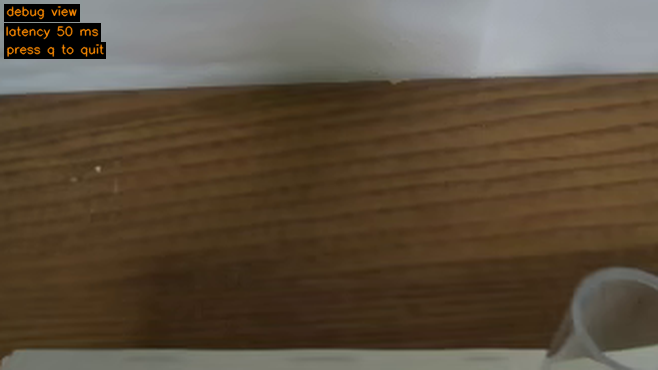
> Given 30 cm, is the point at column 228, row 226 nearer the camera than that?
Yes.
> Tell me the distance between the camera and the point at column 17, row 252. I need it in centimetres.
23.9 cm.
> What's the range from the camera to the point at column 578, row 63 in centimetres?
26.1 cm.
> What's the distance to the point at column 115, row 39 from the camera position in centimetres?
25.5 cm.
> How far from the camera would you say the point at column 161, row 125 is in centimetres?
26.5 cm.
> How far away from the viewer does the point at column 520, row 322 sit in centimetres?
21.4 cm.
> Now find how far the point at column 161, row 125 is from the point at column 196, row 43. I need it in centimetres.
3.5 cm.
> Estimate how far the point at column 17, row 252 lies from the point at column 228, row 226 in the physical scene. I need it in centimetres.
7.6 cm.
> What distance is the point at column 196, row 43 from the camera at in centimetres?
25.6 cm.
